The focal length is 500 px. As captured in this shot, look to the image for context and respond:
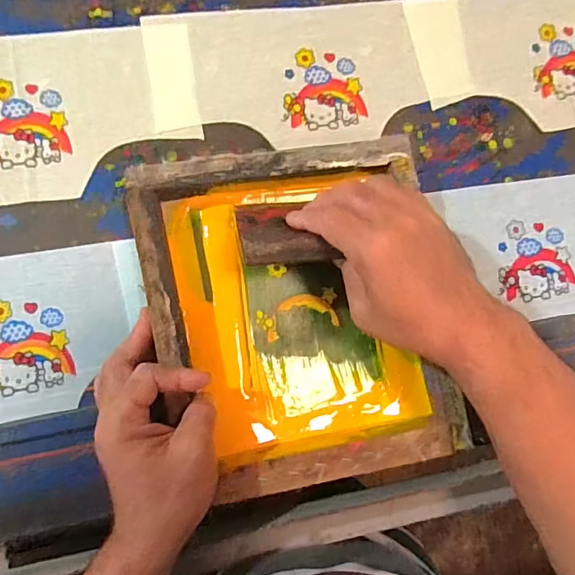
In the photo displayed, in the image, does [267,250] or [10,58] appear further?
[10,58]

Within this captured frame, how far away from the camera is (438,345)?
1.100 ft

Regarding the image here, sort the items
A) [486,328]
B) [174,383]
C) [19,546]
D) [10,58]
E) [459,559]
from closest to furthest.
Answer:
[486,328], [174,383], [19,546], [10,58], [459,559]

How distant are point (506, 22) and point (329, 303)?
13.63 inches

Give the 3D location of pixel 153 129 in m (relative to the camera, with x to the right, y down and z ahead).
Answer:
(-0.121, -0.142, 0.460)

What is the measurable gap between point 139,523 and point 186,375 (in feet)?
0.34

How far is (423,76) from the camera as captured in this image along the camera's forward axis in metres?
0.50

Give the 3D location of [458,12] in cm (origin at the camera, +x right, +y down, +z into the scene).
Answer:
(17.1, -27.5, 51.5)

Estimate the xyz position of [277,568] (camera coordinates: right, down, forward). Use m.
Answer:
(-0.008, 0.232, 0.403)

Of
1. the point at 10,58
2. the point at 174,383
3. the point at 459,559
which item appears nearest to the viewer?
the point at 174,383

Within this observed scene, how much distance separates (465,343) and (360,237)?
0.322 ft

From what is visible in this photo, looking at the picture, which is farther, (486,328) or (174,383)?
(174,383)

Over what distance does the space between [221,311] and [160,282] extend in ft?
0.21

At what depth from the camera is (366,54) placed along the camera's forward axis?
0.50 metres

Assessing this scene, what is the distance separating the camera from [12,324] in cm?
42.4

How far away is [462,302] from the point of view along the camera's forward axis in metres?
0.34

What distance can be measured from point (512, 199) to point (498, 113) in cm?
8.8

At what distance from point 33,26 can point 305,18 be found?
0.813 feet

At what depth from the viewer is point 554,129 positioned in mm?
508

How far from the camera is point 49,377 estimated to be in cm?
42.1

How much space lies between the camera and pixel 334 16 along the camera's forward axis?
49.6 centimetres

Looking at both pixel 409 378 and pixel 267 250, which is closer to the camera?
pixel 267 250

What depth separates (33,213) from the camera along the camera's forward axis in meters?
0.44
